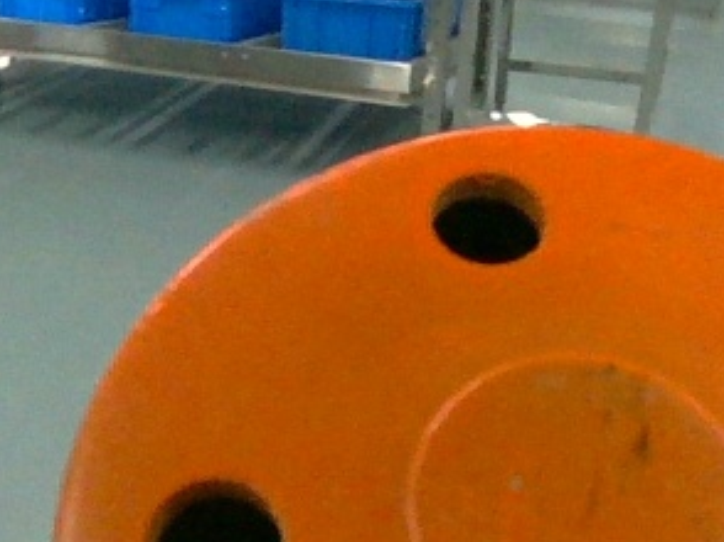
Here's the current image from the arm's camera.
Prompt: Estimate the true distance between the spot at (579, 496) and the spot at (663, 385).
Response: 12 mm

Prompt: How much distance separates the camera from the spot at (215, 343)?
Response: 80 mm

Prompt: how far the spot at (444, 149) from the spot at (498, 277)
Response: 15 mm

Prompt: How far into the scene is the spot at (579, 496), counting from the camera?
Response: 71 mm

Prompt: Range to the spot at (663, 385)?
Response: 76 mm

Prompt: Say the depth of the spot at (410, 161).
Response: 90 mm

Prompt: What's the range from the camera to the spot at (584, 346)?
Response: 78 mm

